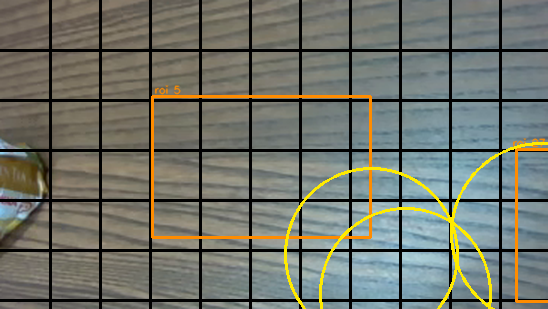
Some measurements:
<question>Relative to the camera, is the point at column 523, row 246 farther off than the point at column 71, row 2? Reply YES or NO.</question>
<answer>NO</answer>
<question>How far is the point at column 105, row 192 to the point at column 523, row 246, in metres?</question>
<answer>Somewhere around 0.210 metres.</answer>
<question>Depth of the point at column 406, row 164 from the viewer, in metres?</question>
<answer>Roughly 0.225 metres.</answer>
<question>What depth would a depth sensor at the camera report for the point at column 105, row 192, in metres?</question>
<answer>Estimated at 0.269 metres.</answer>
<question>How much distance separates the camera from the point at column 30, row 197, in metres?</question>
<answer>Depth: 0.269 metres.</answer>
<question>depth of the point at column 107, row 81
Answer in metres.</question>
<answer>Its depth is about 0.288 metres.</answer>
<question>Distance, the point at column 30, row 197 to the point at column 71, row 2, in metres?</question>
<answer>Around 0.129 metres, point to point.</answer>
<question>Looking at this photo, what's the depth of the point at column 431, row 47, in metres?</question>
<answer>The point at column 431, row 47 sits about 0.235 metres away.</answer>
